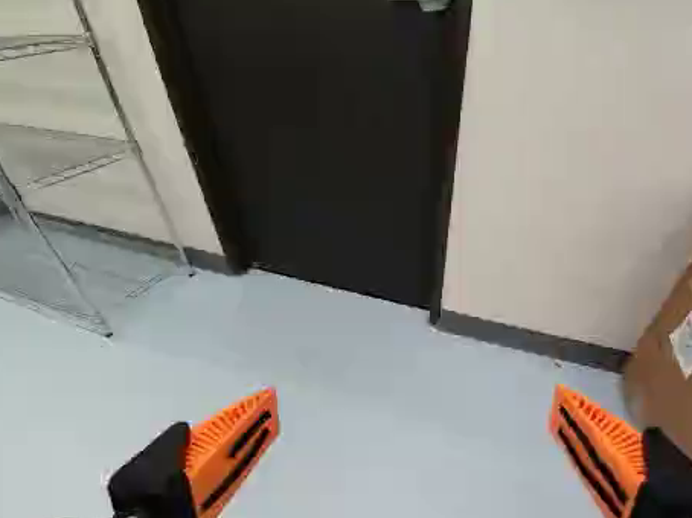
camera range to the surface at (163, 303)	5 feet
the surface at (473, 235) vs the surface at (148, 340) closest	The surface at (473, 235)
nearest to cam (the surface at (544, 450)|the surface at (54, 357))	The surface at (544, 450)
camera depth of the surface at (203, 44)	4 feet
the surface at (203, 44) / the surface at (227, 425) distance	4 feet
spatial distance the surface at (473, 235) to the surface at (148, 340)	4 feet
the surface at (544, 450) ↔ the surface at (54, 357) distance	5 feet
